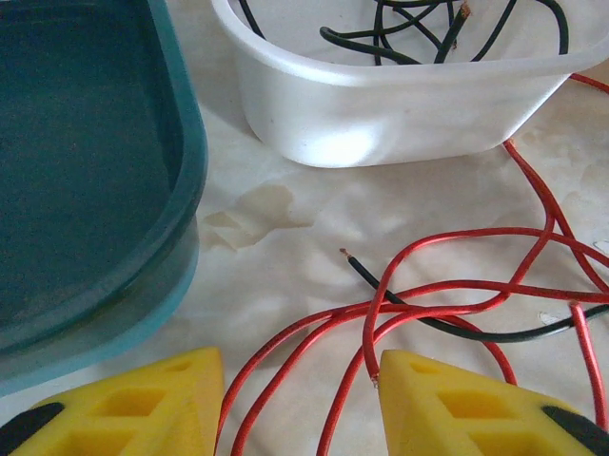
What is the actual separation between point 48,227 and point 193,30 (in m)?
0.14

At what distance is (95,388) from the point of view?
70 mm

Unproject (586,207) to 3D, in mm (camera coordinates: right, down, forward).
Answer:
(140, -11, 179)

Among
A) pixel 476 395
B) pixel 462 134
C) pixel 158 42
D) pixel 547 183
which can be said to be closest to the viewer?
pixel 476 395

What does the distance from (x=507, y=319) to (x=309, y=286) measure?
0.08m

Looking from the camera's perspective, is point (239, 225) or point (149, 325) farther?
point (239, 225)

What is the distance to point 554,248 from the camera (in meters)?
0.17

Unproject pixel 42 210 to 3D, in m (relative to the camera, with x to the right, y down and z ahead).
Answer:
(-0.105, -0.009, 0.153)

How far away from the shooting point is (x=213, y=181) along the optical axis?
0.556ft

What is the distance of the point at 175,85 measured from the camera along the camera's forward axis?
0.10m

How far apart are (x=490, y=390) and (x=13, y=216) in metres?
0.18

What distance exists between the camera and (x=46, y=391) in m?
0.12

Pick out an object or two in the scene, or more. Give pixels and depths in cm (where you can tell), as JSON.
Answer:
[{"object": "white tray", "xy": [381, 114], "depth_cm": 13.6}, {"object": "teal tray", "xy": [143, 237]}, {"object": "table", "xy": [284, 219], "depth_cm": 16.3}]

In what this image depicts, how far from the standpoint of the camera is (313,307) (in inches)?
5.69

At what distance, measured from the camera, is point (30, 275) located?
13.9 cm

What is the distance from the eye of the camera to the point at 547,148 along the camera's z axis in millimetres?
197

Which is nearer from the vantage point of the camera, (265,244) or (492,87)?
(492,87)

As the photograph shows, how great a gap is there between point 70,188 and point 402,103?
13.9cm
